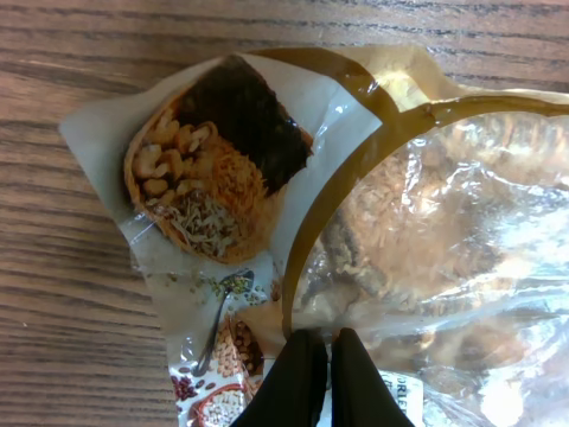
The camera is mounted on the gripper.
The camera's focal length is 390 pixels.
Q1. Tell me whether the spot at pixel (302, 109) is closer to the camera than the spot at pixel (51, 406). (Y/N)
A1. Y

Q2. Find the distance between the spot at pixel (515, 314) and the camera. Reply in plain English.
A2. The distance from the camera to the spot at pixel (515, 314) is 9.3 cm.

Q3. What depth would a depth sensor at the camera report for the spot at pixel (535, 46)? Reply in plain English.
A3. The camera is separated from the spot at pixel (535, 46) by 9.5 cm.

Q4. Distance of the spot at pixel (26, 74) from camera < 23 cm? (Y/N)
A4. Y

